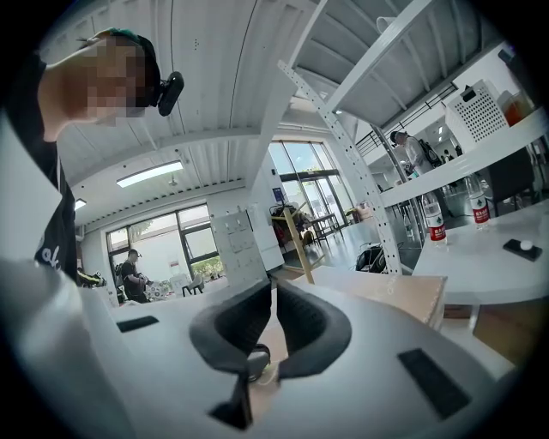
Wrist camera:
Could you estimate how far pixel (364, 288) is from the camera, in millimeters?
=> Around 344 millimeters.
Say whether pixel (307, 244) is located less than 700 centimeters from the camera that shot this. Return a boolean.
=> True
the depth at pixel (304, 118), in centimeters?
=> Around 487.3 centimeters.
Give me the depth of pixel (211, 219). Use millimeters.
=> Around 2890 millimeters.
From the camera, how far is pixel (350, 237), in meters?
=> Around 3.015 meters.
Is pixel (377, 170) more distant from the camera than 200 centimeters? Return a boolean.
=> True
